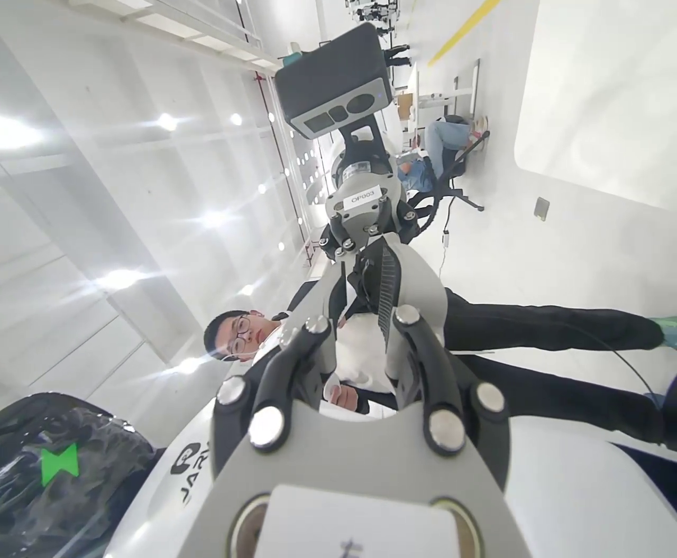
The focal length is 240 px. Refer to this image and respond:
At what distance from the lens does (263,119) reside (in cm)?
656.6

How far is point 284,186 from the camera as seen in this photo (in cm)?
716.8

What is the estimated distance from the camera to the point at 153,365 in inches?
173.13

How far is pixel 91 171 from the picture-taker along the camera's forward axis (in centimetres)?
365.0

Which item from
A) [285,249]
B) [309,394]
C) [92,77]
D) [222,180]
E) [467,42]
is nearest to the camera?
[309,394]

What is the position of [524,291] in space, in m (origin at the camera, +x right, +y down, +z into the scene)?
(1.250, 0.228, 1.766)

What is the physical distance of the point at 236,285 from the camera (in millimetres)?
5587

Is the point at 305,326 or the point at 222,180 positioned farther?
the point at 222,180

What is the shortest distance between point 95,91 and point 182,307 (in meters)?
3.73

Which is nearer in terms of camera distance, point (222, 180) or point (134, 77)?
point (134, 77)

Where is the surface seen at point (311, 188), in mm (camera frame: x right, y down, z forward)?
(-1549, -2370, 7658)

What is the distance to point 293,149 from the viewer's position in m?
7.06

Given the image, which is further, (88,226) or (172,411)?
(172,411)

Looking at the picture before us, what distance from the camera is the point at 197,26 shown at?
14.480ft

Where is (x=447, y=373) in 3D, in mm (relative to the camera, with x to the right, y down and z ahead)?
(26, 33, 68)

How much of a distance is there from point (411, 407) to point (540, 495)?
1.208 feet

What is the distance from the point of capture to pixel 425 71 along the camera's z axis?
171.12 inches

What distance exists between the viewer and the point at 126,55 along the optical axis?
13.051 ft

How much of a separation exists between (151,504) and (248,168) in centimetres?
690.0

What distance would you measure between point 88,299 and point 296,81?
5.61m

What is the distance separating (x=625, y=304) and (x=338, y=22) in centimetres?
769.1

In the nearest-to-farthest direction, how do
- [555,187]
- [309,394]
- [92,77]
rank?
[309,394] < [555,187] < [92,77]

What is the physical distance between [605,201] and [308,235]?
7445mm
